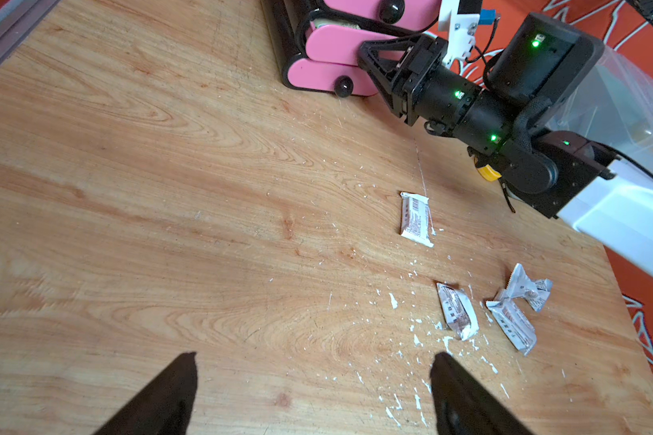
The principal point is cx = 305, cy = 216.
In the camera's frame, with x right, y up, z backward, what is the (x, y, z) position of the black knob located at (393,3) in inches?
(4.0, 9.4, -12.9)

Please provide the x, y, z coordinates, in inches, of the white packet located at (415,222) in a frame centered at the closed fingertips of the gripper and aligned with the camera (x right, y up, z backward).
(6.1, 1.5, -11.9)

